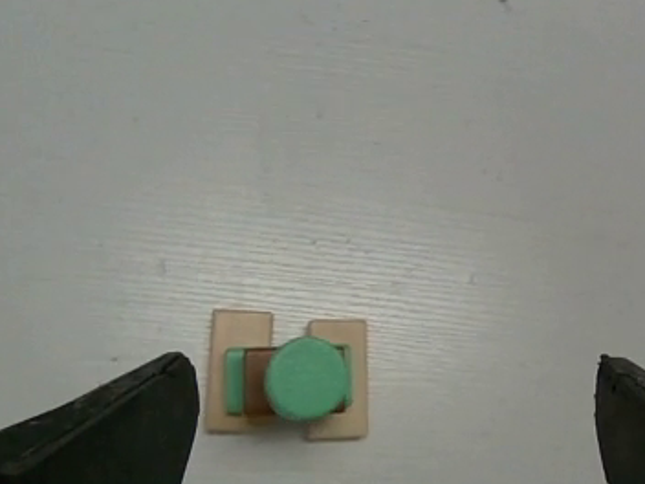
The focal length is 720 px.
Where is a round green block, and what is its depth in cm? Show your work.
Position in the image: (308, 376)
Edges: (266, 378), (349, 378)
Size in the image = 349 - 266 = 83 px
True size ≈ 3.0 cm
Distance = focal length * true size / size in the image = 720 * 3.0 / 83 = 26.0 cm
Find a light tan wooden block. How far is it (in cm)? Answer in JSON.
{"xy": [235, 329], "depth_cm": 36.1}
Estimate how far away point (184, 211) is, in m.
0.38
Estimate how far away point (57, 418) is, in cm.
10.5
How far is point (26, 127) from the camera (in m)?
0.37
